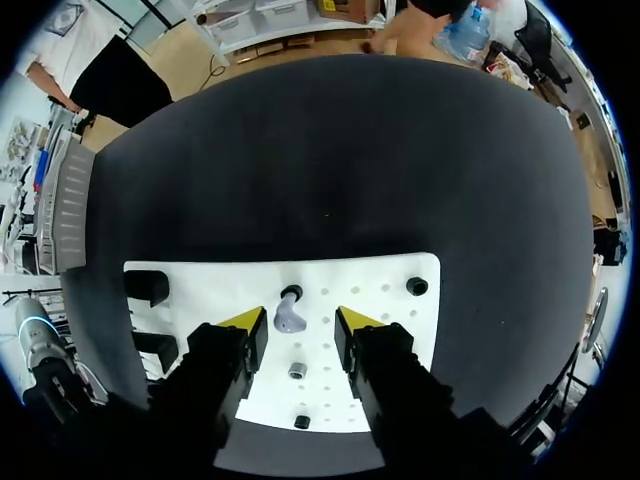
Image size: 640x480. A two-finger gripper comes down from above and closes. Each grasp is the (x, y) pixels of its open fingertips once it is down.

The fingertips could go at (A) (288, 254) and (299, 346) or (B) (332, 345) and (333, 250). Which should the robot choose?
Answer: A

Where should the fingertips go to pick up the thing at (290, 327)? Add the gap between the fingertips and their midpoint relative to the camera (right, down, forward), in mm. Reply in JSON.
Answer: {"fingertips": [[268, 313], [320, 293]], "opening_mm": 37, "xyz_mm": [-9, 44, 126]}

